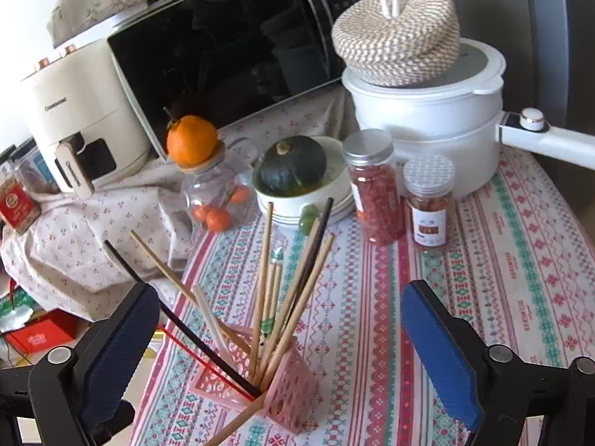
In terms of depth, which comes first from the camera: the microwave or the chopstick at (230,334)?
the chopstick
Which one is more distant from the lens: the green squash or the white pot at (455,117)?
Looks like the green squash.
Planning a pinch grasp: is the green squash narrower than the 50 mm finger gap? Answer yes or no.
no
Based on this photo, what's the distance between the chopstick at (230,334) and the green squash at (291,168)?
Around 254 mm.
